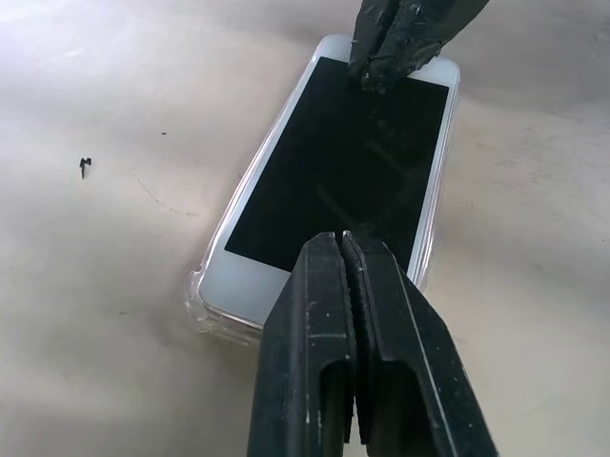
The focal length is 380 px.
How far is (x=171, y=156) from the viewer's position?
121mm

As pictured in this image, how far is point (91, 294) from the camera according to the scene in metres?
0.098

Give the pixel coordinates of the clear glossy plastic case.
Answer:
[206,306]

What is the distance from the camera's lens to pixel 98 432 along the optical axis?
0.082 meters

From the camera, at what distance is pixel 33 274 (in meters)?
0.100

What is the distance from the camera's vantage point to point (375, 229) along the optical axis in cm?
11.0

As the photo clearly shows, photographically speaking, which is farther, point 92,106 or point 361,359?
point 92,106

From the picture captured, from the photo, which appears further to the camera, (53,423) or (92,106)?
(92,106)

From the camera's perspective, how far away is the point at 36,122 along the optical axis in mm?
127

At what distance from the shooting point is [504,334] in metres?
0.095

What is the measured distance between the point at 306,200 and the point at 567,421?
0.278ft

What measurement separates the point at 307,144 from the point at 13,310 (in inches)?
3.68

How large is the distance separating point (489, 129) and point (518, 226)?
1.56 inches

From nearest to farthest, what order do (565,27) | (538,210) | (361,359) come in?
(361,359), (538,210), (565,27)

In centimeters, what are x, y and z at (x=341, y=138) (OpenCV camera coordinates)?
(1.2, -3.0, 12.3)

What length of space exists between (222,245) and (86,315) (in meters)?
0.039

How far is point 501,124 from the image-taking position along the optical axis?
0.439 ft

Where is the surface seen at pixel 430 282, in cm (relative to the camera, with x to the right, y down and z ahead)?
(3.4, 1.4, 10.3)
